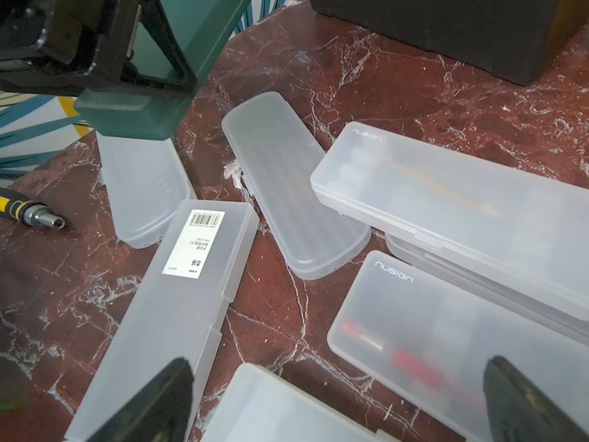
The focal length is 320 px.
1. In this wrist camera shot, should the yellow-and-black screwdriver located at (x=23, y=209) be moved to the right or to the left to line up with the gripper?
right
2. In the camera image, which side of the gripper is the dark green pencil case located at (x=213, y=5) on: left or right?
left
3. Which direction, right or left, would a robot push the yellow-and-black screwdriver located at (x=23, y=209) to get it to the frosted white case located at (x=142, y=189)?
right
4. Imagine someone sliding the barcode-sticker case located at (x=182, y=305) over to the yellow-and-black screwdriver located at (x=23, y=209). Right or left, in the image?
left
